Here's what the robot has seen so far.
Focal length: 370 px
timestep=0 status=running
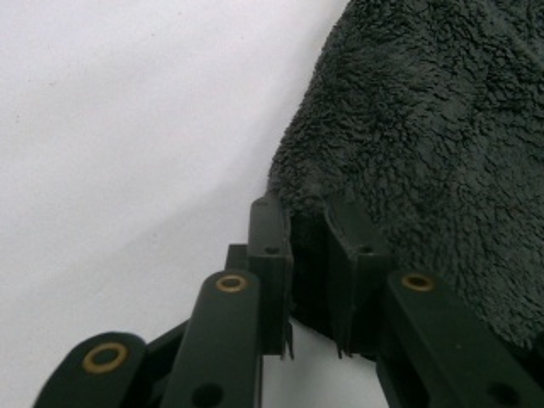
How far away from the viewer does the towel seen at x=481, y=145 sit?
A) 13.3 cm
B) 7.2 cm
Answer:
A) 13.3 cm
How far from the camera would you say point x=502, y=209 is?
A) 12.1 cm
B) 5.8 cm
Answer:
A) 12.1 cm
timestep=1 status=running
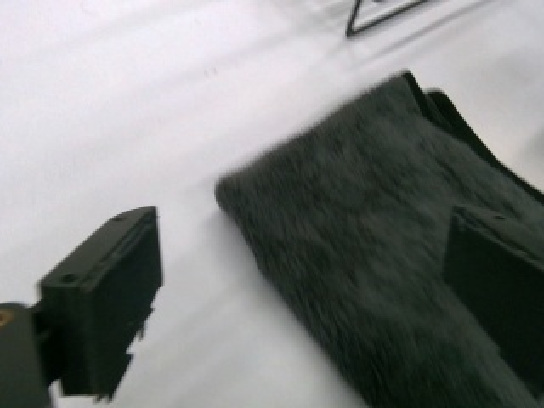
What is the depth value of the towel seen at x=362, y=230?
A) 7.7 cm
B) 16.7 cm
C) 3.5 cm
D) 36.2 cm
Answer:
B) 16.7 cm
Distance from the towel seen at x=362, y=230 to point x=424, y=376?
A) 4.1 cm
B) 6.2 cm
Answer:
B) 6.2 cm
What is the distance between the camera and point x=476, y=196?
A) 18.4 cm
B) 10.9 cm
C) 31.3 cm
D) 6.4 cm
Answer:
A) 18.4 cm
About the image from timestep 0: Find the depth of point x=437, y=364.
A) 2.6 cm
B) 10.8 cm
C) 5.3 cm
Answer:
C) 5.3 cm
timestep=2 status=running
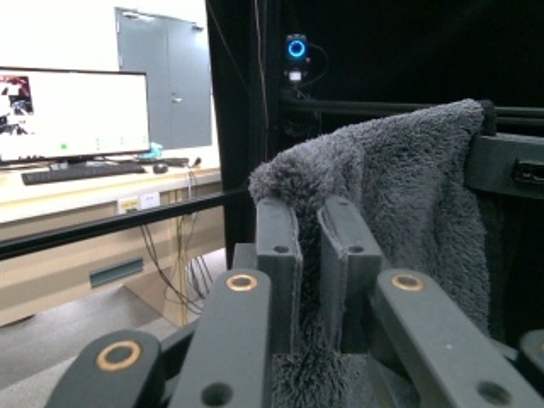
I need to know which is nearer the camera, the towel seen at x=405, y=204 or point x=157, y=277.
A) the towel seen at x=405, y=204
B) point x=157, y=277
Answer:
A) the towel seen at x=405, y=204
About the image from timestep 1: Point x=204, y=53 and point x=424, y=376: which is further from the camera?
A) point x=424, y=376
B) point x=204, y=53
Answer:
B) point x=204, y=53
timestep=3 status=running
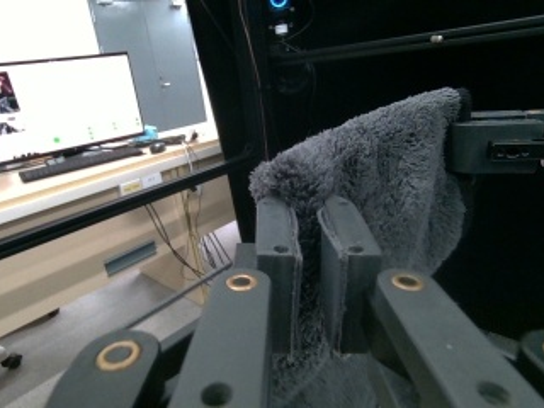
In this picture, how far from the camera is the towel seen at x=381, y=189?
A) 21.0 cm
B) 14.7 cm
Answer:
B) 14.7 cm
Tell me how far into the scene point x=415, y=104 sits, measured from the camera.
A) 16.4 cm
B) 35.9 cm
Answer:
A) 16.4 cm
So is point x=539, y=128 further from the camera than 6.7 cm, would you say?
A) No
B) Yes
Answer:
B) Yes
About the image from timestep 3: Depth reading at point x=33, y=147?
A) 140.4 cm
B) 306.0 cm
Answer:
A) 140.4 cm
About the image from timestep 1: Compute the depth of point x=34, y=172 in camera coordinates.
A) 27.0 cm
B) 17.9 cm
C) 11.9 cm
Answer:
B) 17.9 cm
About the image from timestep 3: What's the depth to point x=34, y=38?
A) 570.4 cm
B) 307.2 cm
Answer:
B) 307.2 cm
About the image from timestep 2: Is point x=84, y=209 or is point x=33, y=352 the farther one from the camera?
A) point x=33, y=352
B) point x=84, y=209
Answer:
A) point x=33, y=352
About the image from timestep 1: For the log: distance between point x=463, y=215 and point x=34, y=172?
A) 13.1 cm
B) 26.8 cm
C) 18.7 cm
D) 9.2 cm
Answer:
C) 18.7 cm
